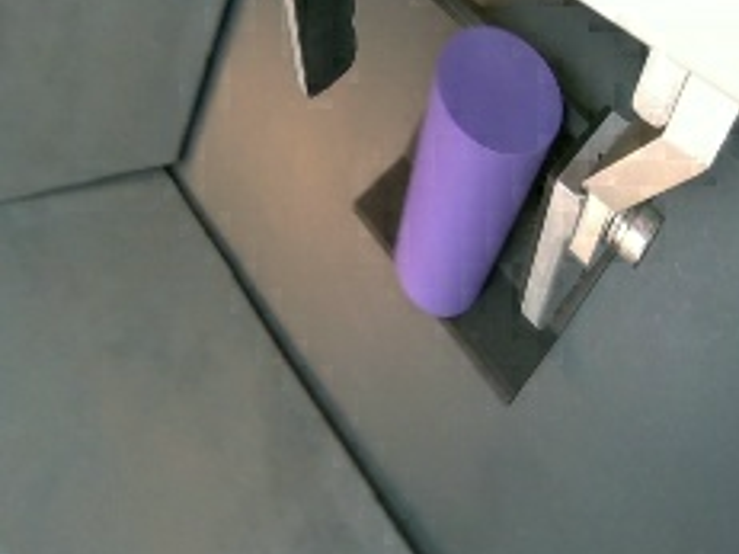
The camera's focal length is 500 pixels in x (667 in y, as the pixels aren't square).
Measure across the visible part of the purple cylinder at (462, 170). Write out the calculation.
Actual span ~ 4.7 cm
Edges: (416, 158), (527, 188)
Apparent span = sqrt((527 - 416)**2 + (188 - 158)**2) = 115 px
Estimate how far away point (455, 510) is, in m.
0.316
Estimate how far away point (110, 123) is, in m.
0.396
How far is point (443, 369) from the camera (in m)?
0.310
